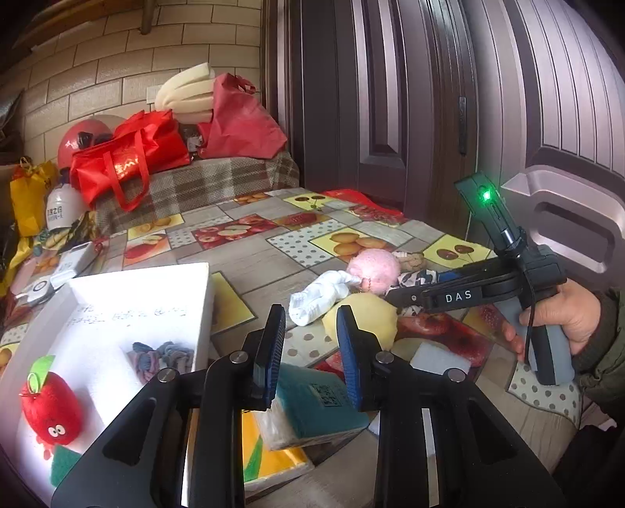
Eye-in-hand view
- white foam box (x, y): <117, 308>
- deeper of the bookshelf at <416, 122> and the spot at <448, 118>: not visible
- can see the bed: no
